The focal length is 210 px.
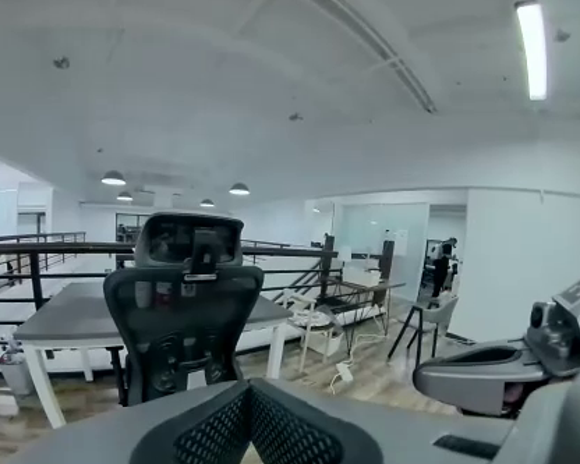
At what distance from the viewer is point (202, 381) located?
0.558m

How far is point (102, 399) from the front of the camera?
716 millimetres

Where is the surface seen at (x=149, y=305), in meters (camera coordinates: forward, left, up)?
(0.478, 0.389, -0.198)

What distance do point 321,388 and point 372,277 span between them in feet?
3.751

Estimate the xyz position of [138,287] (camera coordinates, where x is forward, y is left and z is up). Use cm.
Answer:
(44.5, 39.2, -13.5)

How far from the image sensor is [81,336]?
0.420 m

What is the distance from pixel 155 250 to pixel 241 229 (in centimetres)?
27.0

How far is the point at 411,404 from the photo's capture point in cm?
121.8

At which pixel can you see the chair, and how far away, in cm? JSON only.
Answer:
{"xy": [183, 321], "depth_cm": 56.5}

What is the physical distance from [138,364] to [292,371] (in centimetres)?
138.9

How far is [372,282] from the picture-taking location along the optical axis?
2036 millimetres

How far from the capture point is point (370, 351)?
2049 millimetres

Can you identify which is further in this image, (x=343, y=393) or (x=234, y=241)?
(x=343, y=393)

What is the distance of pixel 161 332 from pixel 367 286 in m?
1.910

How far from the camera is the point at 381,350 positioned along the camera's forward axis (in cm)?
210.4

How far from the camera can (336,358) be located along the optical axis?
6.002ft

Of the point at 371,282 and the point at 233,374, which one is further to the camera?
the point at 371,282

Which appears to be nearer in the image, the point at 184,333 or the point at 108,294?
the point at 108,294
